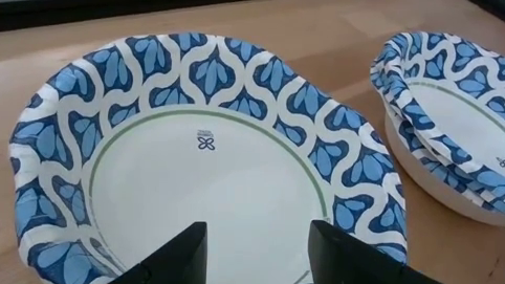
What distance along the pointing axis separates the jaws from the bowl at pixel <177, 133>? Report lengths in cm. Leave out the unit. 11.6
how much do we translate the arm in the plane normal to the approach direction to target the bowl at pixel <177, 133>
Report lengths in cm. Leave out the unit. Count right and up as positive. [-3.8, +0.8]
